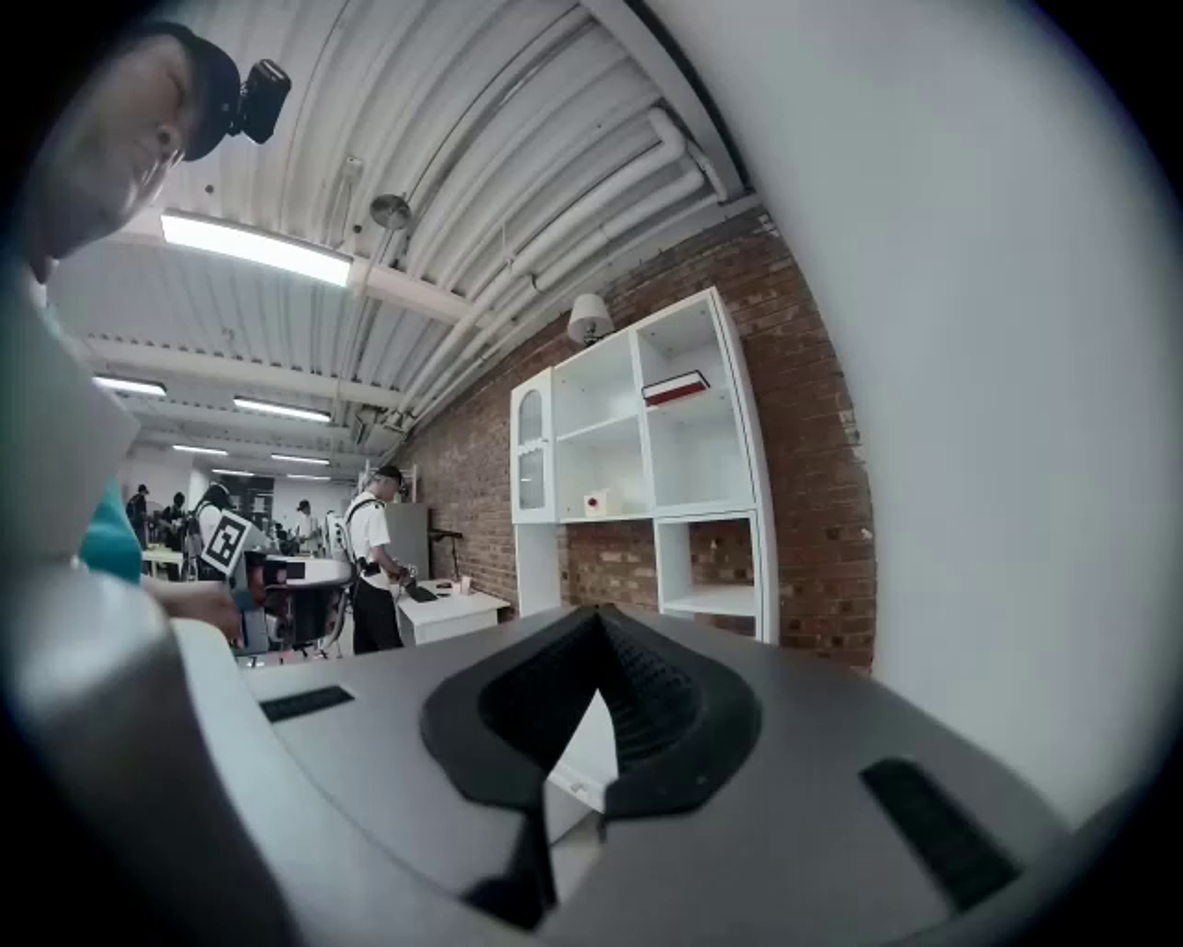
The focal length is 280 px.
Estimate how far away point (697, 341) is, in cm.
95.7
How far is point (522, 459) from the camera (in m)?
1.23
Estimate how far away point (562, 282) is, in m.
1.44
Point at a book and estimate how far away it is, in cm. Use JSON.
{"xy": [675, 387], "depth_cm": 72.1}
